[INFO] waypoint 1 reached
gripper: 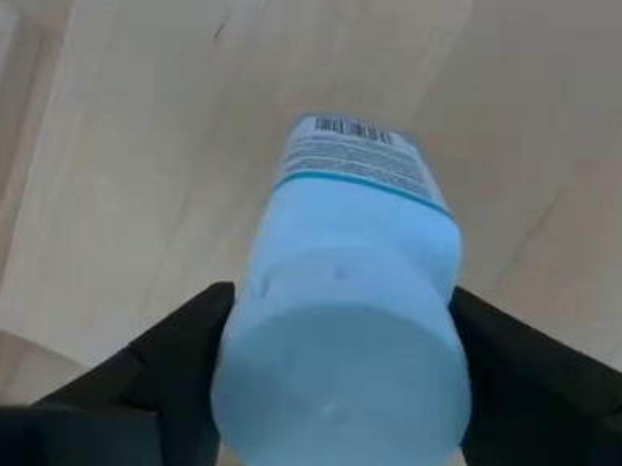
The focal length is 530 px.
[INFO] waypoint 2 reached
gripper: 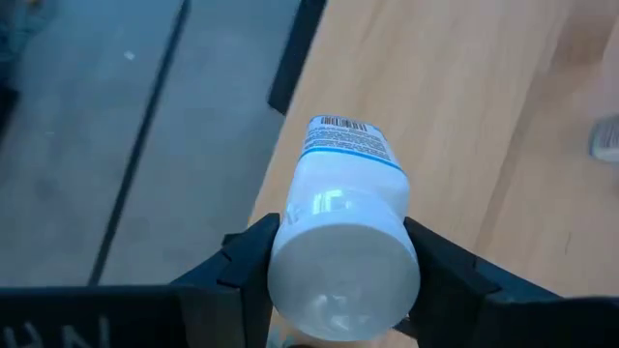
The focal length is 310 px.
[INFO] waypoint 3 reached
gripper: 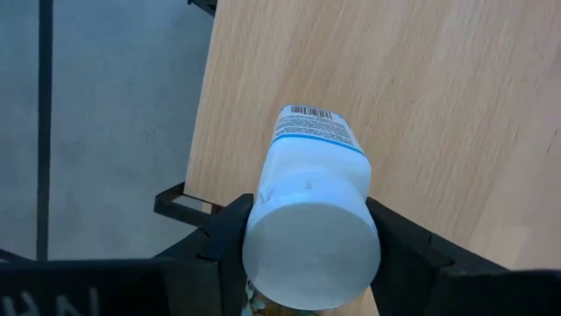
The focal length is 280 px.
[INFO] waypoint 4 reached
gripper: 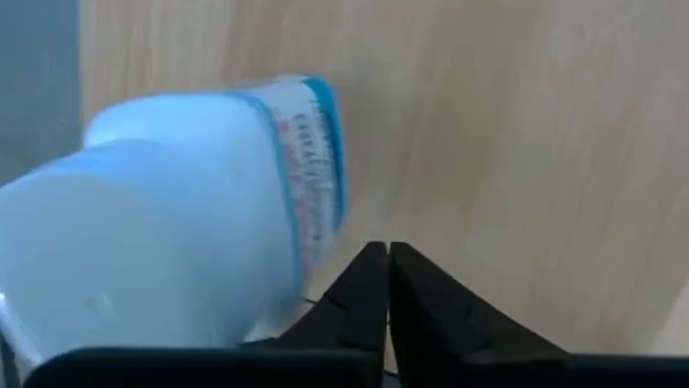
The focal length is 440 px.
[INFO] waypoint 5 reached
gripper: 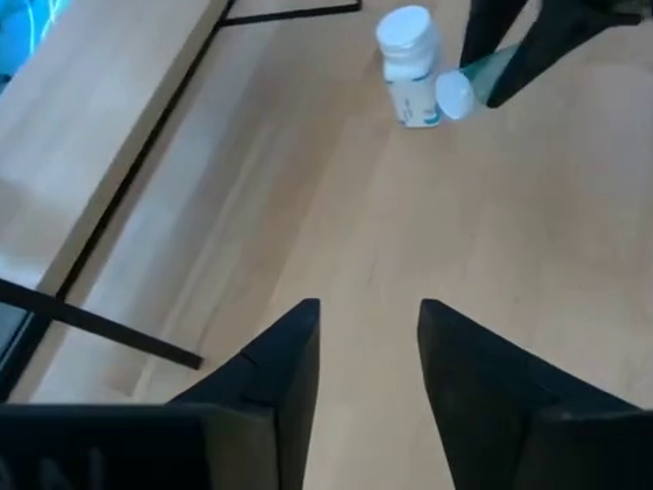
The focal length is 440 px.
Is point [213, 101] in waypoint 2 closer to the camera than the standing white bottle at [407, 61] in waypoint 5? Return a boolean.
false
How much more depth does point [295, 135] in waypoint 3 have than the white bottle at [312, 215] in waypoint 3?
roughly 2.1 centimetres
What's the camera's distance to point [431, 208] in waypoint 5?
roughly 33.4 centimetres
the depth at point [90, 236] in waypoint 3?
roughly 148.4 centimetres
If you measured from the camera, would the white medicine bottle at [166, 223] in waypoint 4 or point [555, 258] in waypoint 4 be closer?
the white medicine bottle at [166, 223] in waypoint 4
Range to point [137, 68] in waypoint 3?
roughly 124.9 centimetres
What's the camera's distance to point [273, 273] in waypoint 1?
roughly 8.1 centimetres
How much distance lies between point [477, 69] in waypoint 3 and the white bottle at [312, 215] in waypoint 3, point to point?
roughly 14.8 centimetres
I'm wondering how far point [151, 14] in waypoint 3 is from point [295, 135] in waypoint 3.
roughly 137.1 centimetres
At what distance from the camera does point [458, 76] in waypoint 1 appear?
roughly 13.7 centimetres
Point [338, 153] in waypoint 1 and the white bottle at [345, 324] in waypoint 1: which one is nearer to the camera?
the white bottle at [345, 324] in waypoint 1
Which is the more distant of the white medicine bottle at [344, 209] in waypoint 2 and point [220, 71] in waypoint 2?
point [220, 71] in waypoint 2
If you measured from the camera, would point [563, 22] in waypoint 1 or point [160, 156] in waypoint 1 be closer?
point [563, 22] in waypoint 1
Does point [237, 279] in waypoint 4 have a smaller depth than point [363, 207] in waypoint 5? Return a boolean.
true
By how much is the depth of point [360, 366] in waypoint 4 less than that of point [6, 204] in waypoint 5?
25.3 centimetres
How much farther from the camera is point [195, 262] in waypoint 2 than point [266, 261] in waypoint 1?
138.8 centimetres
